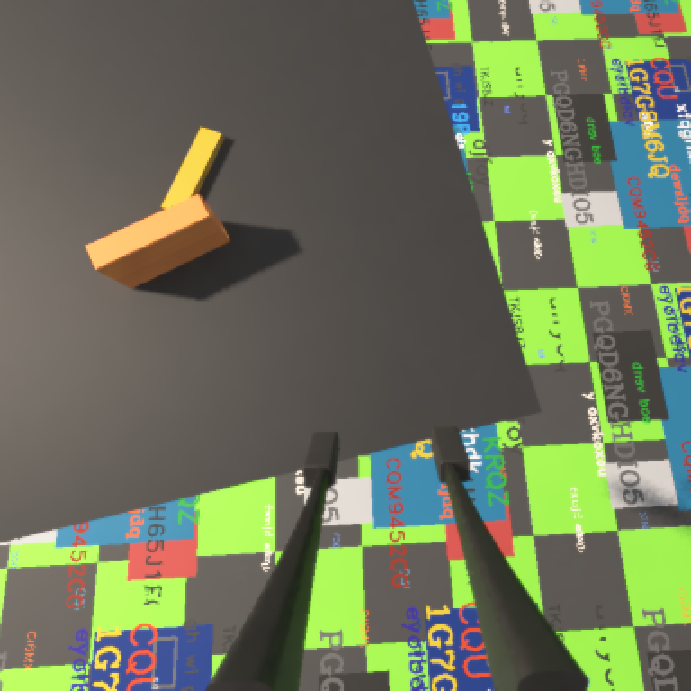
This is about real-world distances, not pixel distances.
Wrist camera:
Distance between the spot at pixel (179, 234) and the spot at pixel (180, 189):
58mm
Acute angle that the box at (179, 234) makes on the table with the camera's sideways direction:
28°
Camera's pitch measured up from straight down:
12°
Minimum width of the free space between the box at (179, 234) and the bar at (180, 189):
15mm
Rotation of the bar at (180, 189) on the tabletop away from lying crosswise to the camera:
70°
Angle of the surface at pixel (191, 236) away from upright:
1°
